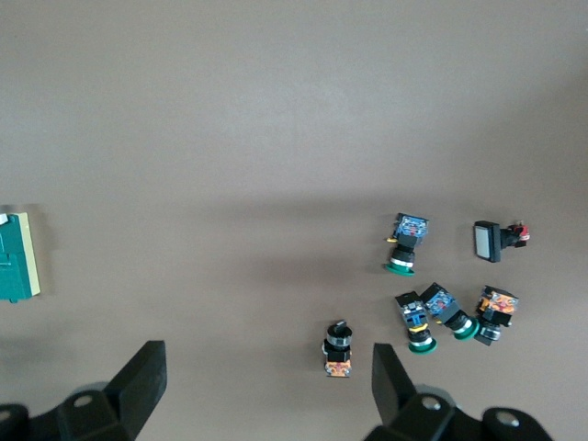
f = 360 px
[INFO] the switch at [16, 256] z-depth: 48 centimetres.
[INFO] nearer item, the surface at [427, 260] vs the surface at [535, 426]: The surface at [535, 426].
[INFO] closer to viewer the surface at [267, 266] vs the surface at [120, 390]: The surface at [120, 390].
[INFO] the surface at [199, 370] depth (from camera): 53 centimetres.
